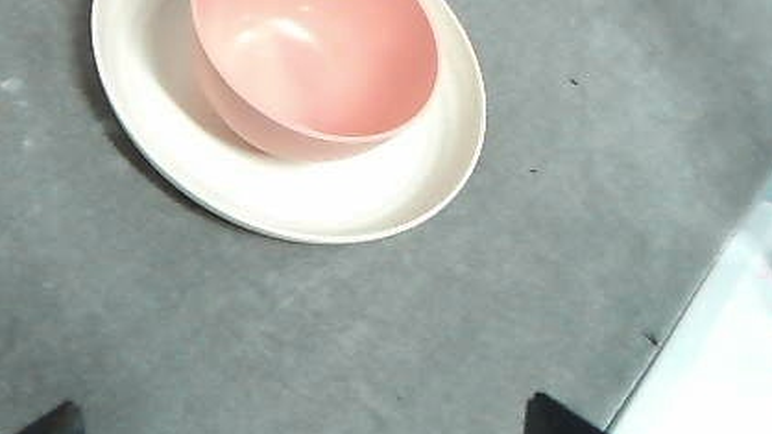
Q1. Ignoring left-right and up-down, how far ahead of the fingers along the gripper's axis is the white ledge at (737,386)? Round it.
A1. Approx. 0.28 meters.

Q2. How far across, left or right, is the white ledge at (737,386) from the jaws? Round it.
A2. 0.22 meters to the right.

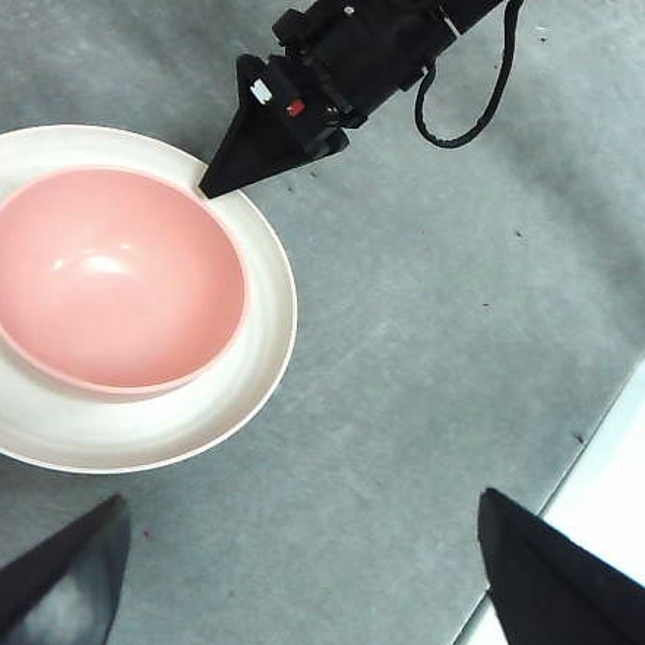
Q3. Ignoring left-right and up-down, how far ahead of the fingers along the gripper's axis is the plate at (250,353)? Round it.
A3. Approx. 0.22 meters.

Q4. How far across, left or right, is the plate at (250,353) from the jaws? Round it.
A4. 0.03 meters to the left.

